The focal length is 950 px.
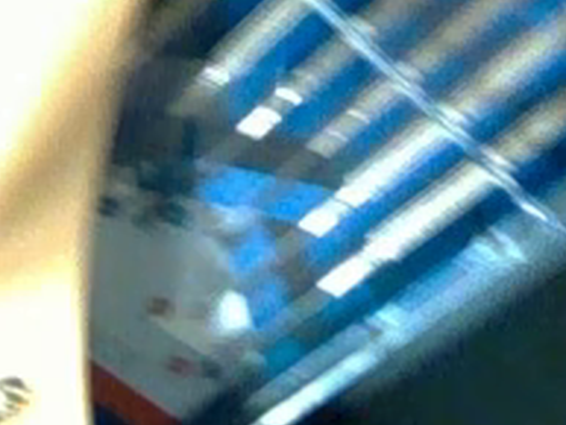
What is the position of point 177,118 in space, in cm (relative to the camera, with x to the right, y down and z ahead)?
(-1.7, -1.5, 14.8)

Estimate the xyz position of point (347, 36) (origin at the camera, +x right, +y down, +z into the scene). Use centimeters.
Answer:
(0.9, -2.6, 14.2)

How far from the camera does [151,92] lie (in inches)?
5.70

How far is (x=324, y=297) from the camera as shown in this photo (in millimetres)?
168

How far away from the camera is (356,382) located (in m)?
0.179

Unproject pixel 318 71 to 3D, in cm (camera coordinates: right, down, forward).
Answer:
(0.4, -2.1, 14.5)

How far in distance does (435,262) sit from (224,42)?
52 millimetres

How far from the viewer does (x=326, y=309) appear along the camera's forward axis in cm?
16.9

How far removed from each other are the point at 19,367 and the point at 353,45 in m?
0.067

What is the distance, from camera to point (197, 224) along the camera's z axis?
0.519 feet

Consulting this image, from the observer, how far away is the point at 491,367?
0.542 ft

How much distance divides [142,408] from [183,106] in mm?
64

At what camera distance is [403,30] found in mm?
142

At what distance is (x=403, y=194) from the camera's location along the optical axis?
0.516 feet

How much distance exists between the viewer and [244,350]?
6.79 inches

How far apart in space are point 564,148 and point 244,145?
48 mm
